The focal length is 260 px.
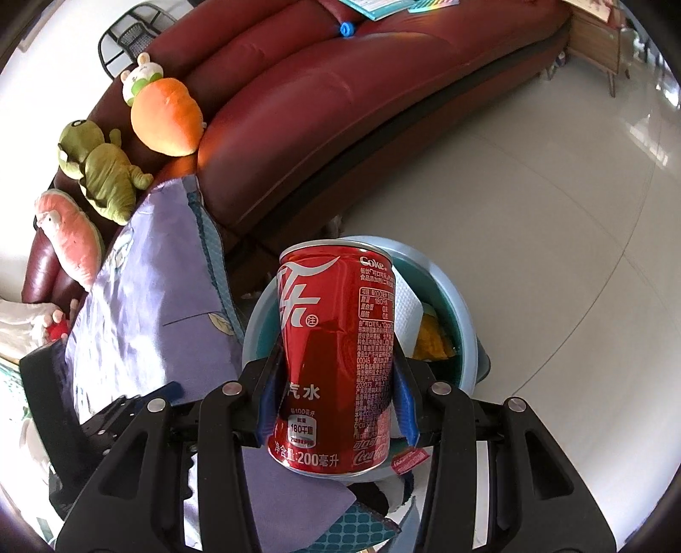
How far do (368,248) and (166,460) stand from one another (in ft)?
0.33

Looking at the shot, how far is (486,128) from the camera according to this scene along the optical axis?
0.72 metres

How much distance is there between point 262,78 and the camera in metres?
0.66

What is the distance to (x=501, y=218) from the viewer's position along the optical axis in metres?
0.61

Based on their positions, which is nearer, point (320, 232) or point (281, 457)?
point (281, 457)

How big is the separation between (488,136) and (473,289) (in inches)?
22.30

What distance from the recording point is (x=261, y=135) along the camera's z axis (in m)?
0.48

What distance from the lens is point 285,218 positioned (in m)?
0.62

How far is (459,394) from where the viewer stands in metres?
0.07

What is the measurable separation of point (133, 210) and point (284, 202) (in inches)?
23.16

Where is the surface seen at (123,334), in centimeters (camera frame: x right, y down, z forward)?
(-33.3, 9.3, 30.0)

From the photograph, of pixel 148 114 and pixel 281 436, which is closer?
pixel 281 436

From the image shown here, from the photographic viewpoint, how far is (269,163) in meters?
0.48

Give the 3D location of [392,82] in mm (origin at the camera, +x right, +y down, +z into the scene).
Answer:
(119, -416, 447)

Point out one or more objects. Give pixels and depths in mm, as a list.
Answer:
- red Coca-Cola can [337, 352]: 86 mm
- dark red sofa [340, 98]: 450 mm
- blue trash bin [464, 323]: 184 mm

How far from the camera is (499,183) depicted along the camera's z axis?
645 millimetres

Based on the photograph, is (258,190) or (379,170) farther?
(379,170)
